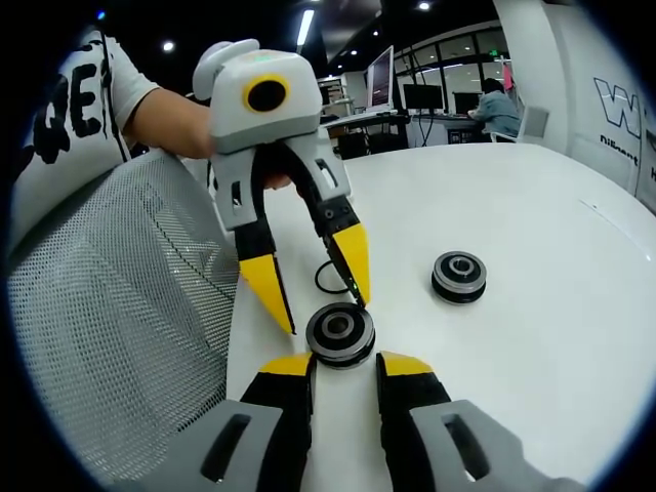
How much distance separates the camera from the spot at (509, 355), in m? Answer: approximately 0.092 m
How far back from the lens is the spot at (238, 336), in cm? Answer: approximately 15.2 cm
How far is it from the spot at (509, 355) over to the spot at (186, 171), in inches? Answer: approximately 14.7 in
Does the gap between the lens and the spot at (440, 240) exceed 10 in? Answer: nope
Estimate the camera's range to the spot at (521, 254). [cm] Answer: approximately 15.4 cm
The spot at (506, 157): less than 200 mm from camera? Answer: nope
